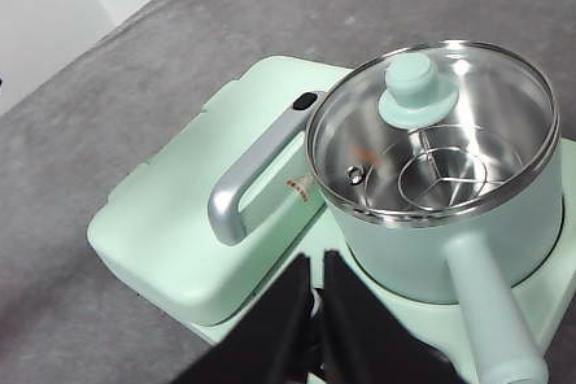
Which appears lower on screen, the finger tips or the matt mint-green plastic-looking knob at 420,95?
The finger tips are lower in the picture.
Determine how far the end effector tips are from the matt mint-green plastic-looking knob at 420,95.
The fingertips are 22.7cm from the matt mint-green plastic-looking knob at 420,95.
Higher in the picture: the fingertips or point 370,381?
The fingertips are higher in the picture.
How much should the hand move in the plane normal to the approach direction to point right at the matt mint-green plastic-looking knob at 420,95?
To line the gripper up with the matt mint-green plastic-looking knob at 420,95 in its own frame, it should move 6.1cm to the right and 3.0cm down.
